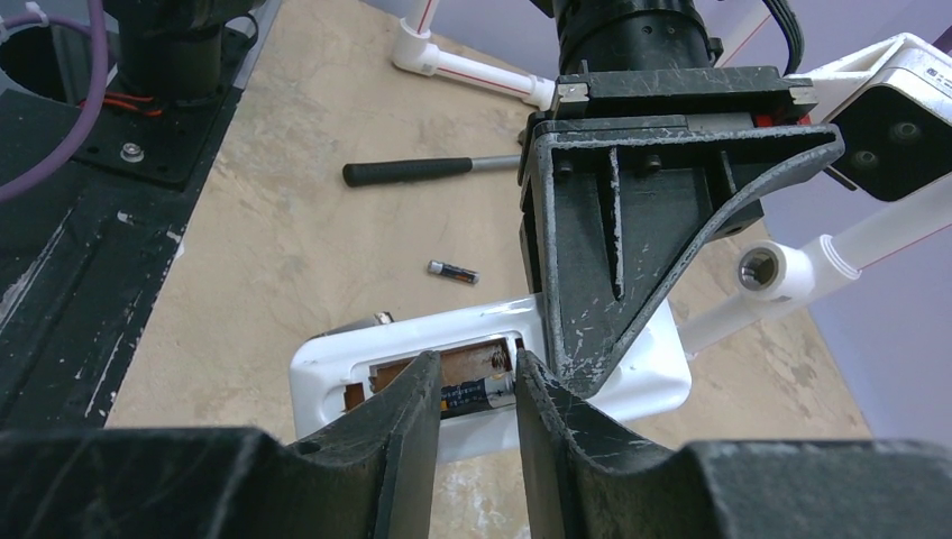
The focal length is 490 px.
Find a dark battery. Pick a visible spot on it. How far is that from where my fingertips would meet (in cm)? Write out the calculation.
Where the fingertips would meet: at (478, 362), depth ≈ 14.8 cm
Dark battery: at (438, 268), depth ≈ 38.9 cm
Forward = object depth − fingertip depth = 38.9 − 14.8 = 24.1 cm
Right of the fingertips ≈ -3.5 cm
Down from the fingertips ≈ -3.2 cm
Total distance = √(forward² + right² + down²) = √(24.1² + (-3.5)² + (-3.2)²) = 24.6 cm
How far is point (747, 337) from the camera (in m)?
0.538
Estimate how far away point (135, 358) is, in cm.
26.5
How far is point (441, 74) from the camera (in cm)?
54.6
